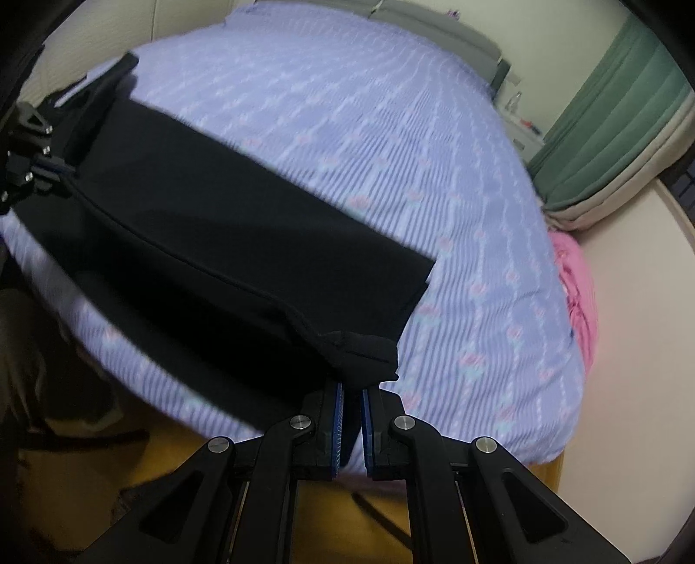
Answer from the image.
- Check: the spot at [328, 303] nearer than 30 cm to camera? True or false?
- True.
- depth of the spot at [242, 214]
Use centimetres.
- Approximately 21.1 cm.
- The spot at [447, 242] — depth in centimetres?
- Approximately 28.3 cm.
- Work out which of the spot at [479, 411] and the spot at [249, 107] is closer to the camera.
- The spot at [479, 411].
